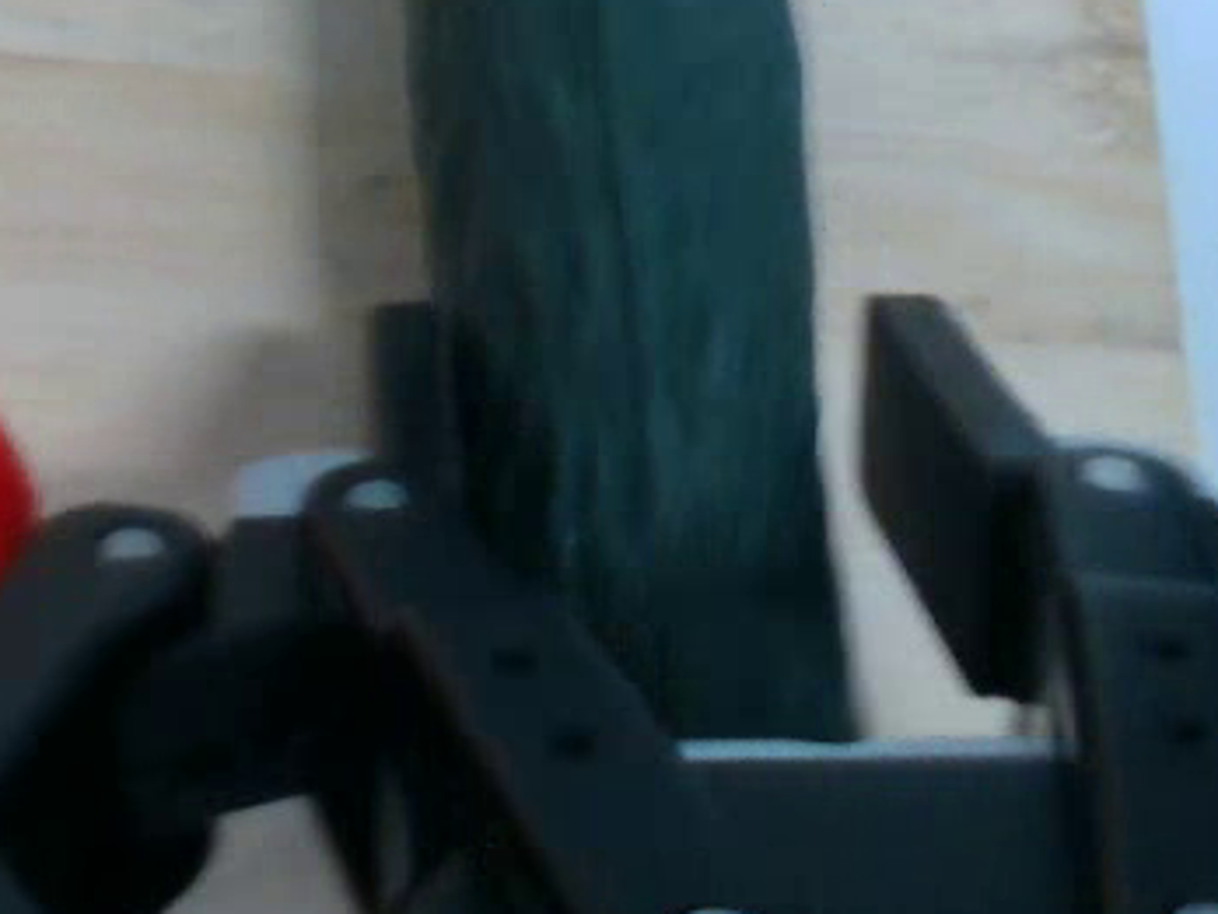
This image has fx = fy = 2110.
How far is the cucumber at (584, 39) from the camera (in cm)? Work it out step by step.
Actual size ~ 3.3 cm
Edges: (407, 55), (791, 22)
Size in the image = sqrt((791 - 407)**2 + (55 - 22)**2) = 385 px
Depth = focal length * actual size / size in the image = 2110 * 3.3 / 385 = 18.1 cm
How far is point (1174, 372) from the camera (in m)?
0.240
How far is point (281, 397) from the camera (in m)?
0.218
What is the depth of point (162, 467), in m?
0.213
